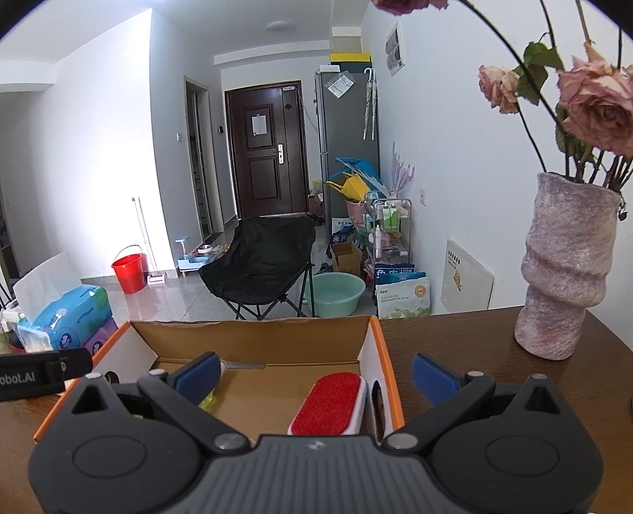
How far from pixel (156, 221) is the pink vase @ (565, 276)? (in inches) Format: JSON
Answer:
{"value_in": 109.3}
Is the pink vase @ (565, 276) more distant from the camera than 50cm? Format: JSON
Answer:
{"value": false}
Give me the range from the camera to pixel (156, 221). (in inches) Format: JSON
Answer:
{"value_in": 91.9}
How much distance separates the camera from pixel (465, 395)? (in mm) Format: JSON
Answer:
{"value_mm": 73}
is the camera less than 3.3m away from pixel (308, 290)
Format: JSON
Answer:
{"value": true}
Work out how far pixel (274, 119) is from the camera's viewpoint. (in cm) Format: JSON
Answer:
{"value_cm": 385.1}
